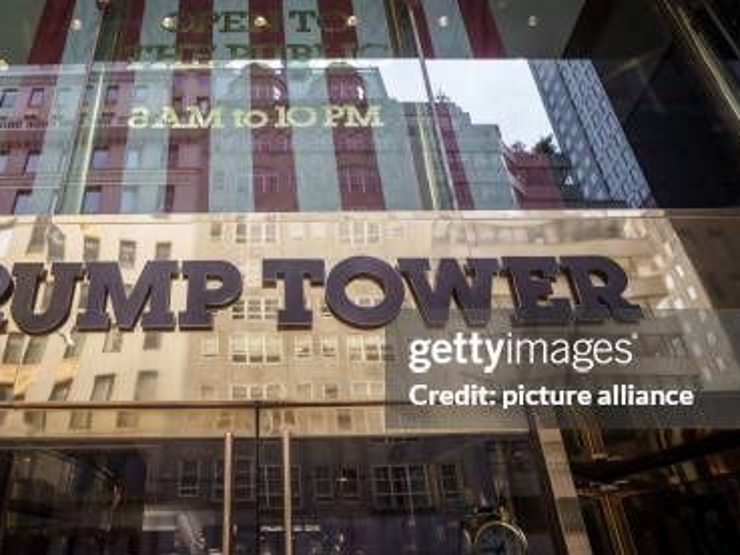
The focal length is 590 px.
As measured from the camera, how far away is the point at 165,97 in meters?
4.24

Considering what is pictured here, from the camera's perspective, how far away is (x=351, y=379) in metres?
3.38

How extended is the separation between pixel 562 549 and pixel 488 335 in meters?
1.19

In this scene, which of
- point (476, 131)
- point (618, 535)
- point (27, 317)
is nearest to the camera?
point (27, 317)

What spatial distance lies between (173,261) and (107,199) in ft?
2.41

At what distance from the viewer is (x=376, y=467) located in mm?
3534

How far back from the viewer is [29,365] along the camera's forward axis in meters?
3.02

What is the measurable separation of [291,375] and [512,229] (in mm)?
1625

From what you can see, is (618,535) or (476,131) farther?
(476,131)

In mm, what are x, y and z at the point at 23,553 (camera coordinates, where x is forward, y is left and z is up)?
(3107, 1915, -1531)

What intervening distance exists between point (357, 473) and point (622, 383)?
4.94 ft

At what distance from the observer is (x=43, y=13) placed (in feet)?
15.4

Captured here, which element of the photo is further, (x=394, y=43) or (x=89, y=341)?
(x=394, y=43)

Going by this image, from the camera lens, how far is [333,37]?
4.83 meters

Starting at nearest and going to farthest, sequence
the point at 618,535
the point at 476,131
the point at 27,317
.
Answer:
1. the point at 27,317
2. the point at 618,535
3. the point at 476,131

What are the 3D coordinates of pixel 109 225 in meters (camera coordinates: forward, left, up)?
(3.41, 1.60, 0.32)

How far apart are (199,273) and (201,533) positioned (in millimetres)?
1444

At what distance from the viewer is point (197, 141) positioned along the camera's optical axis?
13.2 ft

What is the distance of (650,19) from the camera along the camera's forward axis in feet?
17.0

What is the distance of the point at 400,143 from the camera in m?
4.24

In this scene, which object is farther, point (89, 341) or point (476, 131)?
point (476, 131)

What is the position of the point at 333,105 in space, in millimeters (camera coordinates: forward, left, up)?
(4390, 284, 1308)

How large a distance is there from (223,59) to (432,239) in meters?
2.34
